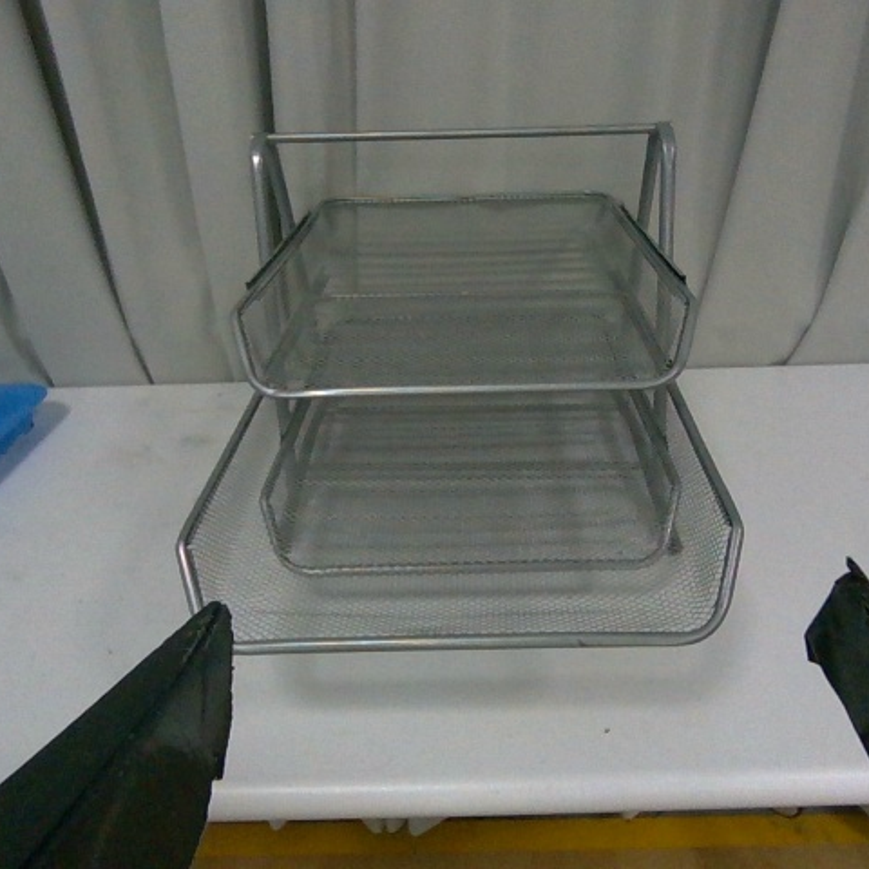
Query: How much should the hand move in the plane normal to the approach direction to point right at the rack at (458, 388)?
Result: 0.1 cm to the right, 9.8 cm down.
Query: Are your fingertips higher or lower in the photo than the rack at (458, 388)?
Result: Lower.
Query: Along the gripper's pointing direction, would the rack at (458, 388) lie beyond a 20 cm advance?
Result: Yes.
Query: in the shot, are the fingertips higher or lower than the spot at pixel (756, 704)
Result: Higher.
